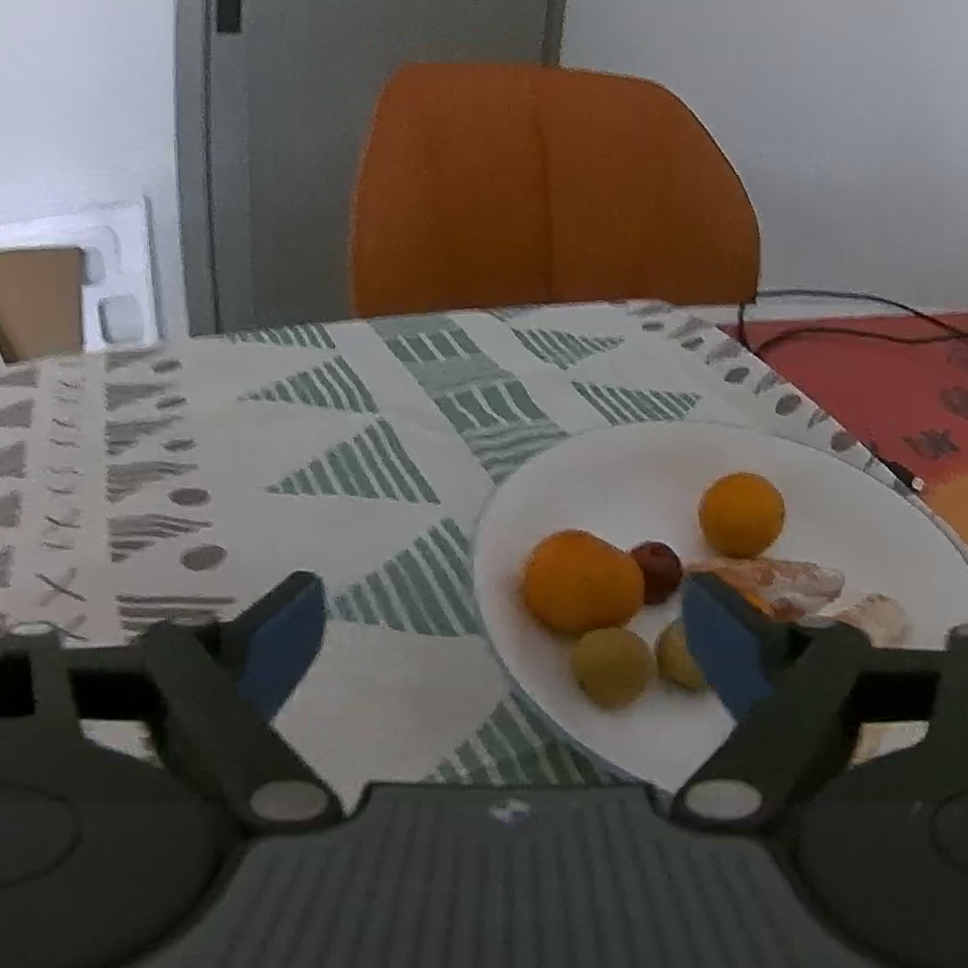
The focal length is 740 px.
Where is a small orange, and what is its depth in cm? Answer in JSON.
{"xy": [743, 510], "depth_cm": 29.8}
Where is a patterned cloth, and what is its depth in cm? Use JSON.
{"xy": [97, 497], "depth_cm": 30.6}
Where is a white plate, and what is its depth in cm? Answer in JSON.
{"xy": [627, 488], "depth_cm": 31.8}
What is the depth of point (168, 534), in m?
0.29
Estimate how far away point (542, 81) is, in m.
0.78
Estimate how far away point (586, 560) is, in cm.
25.2
